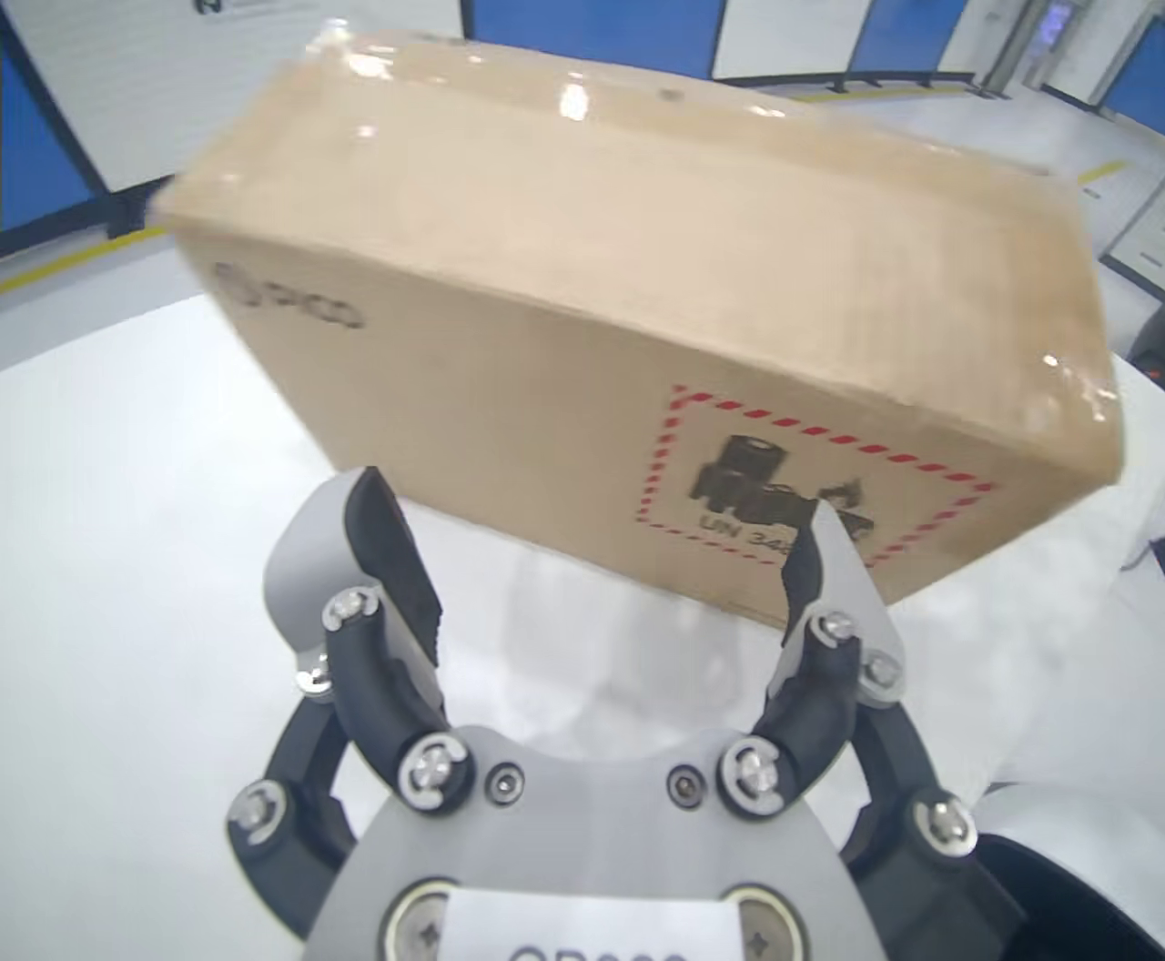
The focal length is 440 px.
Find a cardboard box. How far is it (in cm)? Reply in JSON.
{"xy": [612, 318], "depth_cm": 11.8}
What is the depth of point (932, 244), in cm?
13.4
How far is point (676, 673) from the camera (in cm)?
22.0
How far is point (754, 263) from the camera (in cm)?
12.8
